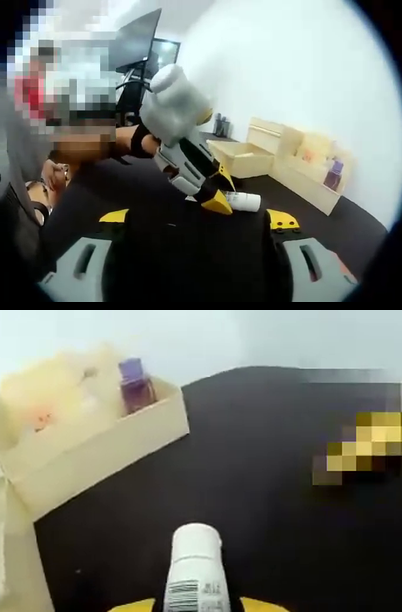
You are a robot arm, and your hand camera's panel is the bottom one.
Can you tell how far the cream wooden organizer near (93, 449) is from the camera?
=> around 9.5 inches
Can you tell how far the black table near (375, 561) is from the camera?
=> around 4.5 inches
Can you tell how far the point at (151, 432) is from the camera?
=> around 11.1 inches
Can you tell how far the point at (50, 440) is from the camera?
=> around 10.3 inches
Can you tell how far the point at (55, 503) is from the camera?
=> around 9.0 inches
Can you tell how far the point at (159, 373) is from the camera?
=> around 20.4 inches
